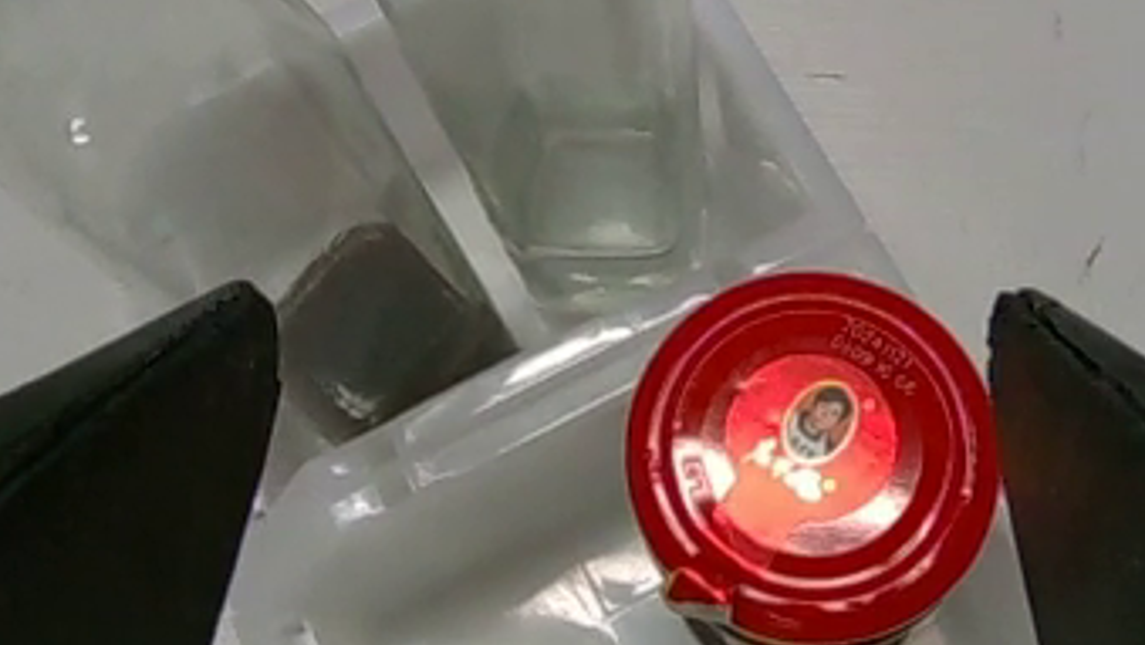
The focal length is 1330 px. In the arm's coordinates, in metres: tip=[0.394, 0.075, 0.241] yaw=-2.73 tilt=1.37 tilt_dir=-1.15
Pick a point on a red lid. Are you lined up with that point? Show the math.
Red lid: pixel (808, 437)
Going straight down, the gripper lands at: (687, 506)
Gap right in the picture ≈ 0.021 m
Gap up in the picture ≈ 0.011 m
Picture right, in the arm's axes = (cos(yaw), sin(yaw)) = (cos(-2.73), sin(-2.73)) = (-0.916, -0.400)
Picture up, in the arm's axes = (-sin(yaw), cos(yaw)) = (0.400, -0.916)
Move = gap right × picture right + gap up × picture up = 0.021 × (-0.916, -0.400) + 0.011 × (0.400, -0.916) = (-0.015, -0.018) m
New position = tip + move = (0.394, 0.075) + (-0.015, -0.018) = (0.379, 0.057) m
Length of the move = √((-0.015)² + (-0.018)²) = 0.023 m
Lined up (within 0.02 m)? 0.023 ≥ 0.02, so no
